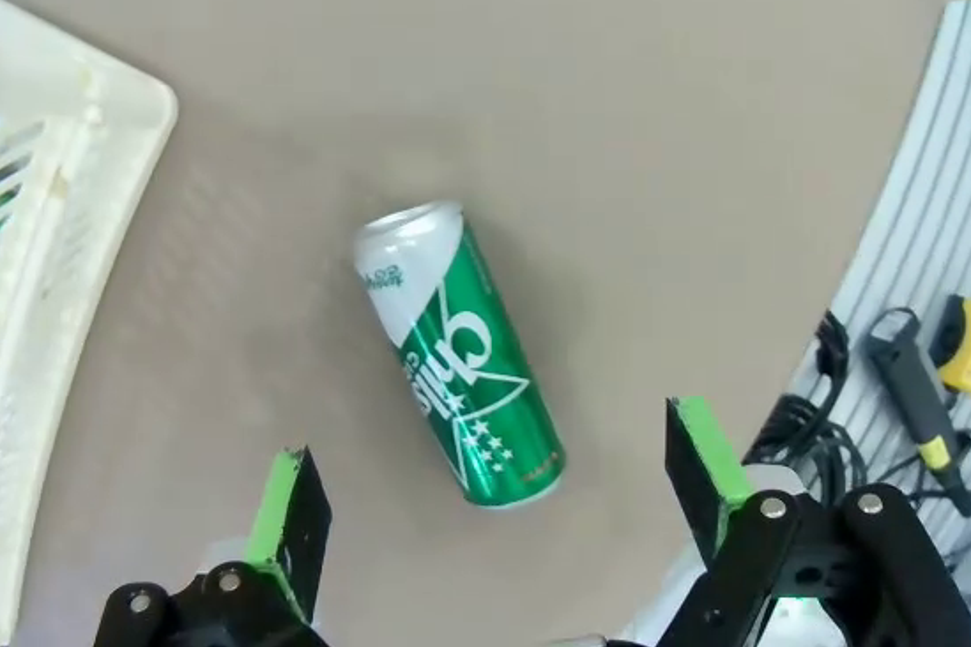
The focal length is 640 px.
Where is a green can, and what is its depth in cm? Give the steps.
Location: (458, 352)
Opposite edges: (408, 380), (515, 333)
Size in the image = sqrt((515 - 408)**2 + (380 - 333)**2) = 117 px
Real size ~ 4.9 cm
Distance = focal length * real size / size in the image = 640 * 4.9 / 117 = 26.8 cm
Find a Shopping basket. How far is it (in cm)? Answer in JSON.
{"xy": [4, 334], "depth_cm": 19.0}
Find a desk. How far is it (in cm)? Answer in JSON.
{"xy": [605, 34], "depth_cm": 29.9}
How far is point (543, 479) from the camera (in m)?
0.269
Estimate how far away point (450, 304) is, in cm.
25.3
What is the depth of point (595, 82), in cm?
30.1
